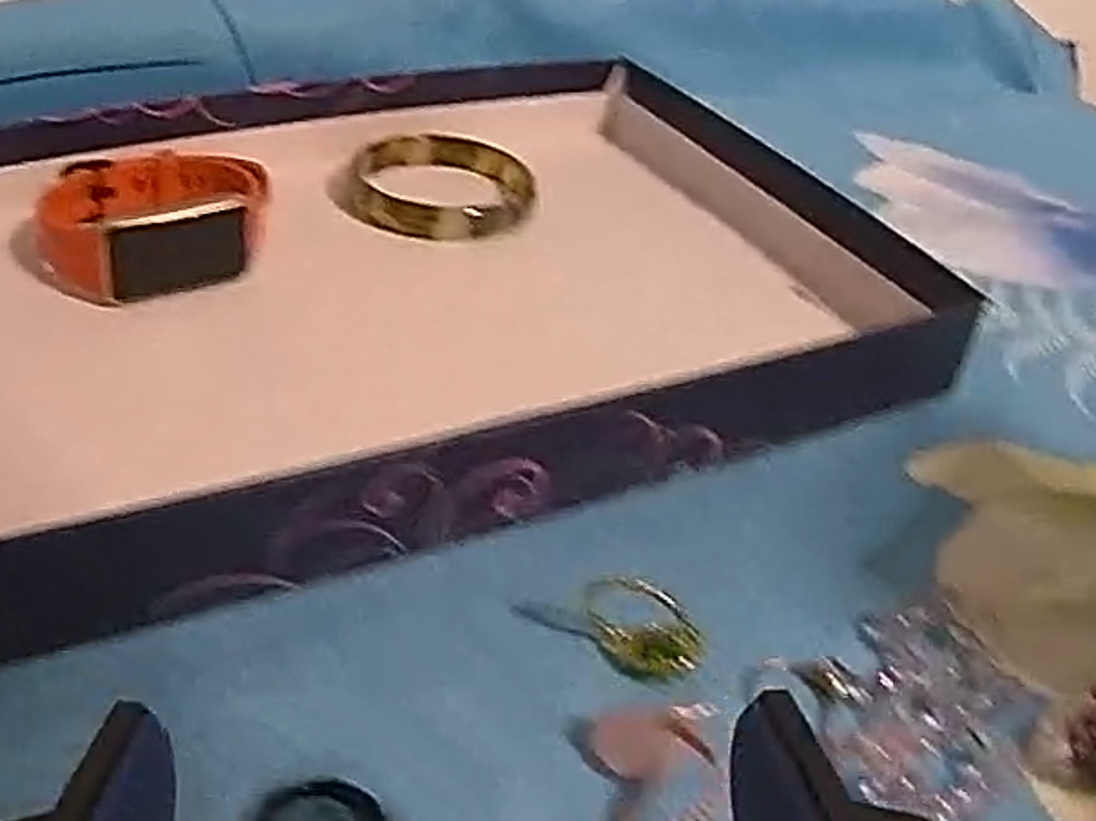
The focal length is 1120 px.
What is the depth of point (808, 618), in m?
0.225
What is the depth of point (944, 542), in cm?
24.8
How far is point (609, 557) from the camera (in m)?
0.236
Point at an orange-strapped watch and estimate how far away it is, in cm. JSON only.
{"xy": [122, 225], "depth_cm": 28.0}
